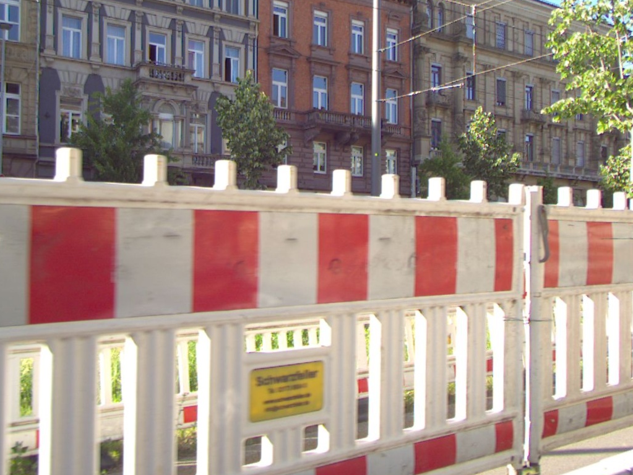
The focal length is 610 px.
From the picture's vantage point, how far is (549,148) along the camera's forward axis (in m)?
51.4

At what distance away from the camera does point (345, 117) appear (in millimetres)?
36492

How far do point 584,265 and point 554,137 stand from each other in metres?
52.8

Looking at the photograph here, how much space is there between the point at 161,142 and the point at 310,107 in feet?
31.8

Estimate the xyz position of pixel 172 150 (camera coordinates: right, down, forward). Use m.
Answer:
(-6.17, -3.57, 25.31)

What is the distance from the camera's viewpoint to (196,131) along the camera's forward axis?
32.3 meters

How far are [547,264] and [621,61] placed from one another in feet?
24.6

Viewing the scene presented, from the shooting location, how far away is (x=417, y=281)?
83.2 inches

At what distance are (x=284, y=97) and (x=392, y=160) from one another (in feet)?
30.4

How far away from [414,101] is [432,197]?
24.8 ft

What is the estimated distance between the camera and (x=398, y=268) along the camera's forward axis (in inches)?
80.2

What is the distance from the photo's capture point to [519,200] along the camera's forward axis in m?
48.7

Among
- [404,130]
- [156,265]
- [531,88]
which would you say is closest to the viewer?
[156,265]

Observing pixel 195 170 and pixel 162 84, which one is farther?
pixel 195 170

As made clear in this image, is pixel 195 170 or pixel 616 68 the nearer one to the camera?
pixel 616 68

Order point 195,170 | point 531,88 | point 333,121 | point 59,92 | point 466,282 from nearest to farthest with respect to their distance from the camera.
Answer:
point 466,282
point 59,92
point 195,170
point 333,121
point 531,88

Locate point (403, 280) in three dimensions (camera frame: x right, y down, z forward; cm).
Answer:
(28, 14, 207)

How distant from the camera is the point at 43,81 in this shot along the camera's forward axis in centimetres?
2661

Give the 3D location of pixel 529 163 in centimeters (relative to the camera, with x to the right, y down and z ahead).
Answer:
(1570, -535, 4829)

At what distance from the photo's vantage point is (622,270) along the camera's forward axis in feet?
9.71

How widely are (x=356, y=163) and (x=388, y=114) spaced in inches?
211

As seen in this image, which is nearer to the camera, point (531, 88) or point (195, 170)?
point (195, 170)

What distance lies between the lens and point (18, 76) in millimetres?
25980
